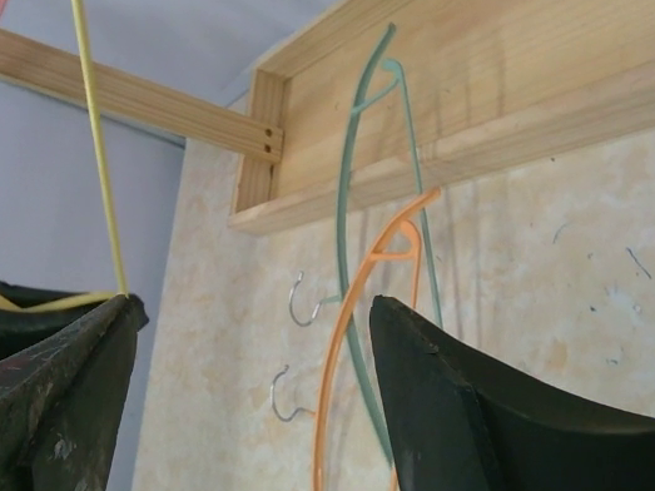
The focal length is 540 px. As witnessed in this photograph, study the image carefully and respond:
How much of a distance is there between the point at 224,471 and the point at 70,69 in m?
0.48

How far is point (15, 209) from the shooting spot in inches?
32.27

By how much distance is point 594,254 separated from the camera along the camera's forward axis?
0.37 metres

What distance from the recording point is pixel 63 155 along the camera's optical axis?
88.5 centimetres

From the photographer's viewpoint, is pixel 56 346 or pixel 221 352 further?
pixel 221 352

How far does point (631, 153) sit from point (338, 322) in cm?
25.3

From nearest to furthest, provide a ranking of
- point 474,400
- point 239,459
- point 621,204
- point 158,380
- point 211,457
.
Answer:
point 474,400
point 621,204
point 239,459
point 211,457
point 158,380

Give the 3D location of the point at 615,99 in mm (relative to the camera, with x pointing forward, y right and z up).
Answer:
(339, 171, 88)

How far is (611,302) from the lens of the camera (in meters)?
0.36

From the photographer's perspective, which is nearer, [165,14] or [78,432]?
[78,432]

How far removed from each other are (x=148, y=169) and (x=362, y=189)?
61.0 cm

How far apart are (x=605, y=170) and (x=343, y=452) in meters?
0.32

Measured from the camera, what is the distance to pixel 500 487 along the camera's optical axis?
7.5 cm

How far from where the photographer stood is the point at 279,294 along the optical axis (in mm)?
637

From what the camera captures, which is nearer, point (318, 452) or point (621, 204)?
point (621, 204)

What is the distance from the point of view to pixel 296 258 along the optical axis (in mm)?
628

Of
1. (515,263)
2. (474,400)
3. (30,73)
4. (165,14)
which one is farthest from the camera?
(165,14)

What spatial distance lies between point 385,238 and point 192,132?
0.30m

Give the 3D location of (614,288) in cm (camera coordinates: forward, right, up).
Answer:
(35.8, 17.8, -2.7)

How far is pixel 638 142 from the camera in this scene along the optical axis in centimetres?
36.8

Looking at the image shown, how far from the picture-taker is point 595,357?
1.171ft

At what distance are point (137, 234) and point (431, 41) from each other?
0.63 metres

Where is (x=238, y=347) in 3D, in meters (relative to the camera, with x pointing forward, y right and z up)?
(0.677, -0.113, -0.128)
